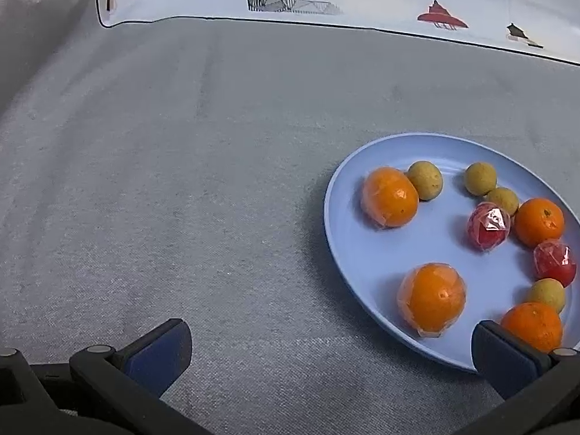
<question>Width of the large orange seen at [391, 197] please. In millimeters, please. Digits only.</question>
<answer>37</answer>
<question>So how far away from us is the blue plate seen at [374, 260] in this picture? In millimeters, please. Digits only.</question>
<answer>270</answer>
